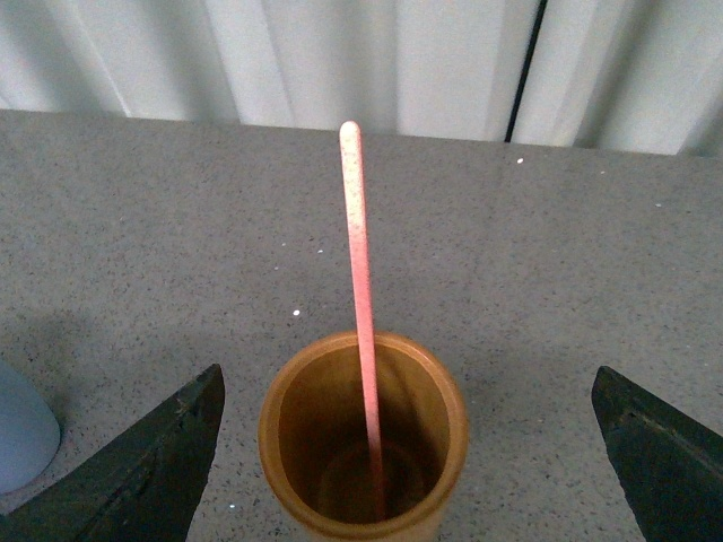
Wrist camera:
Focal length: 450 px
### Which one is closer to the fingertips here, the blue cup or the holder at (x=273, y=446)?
holder

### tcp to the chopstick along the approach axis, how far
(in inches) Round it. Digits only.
3

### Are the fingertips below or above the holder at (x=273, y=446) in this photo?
above

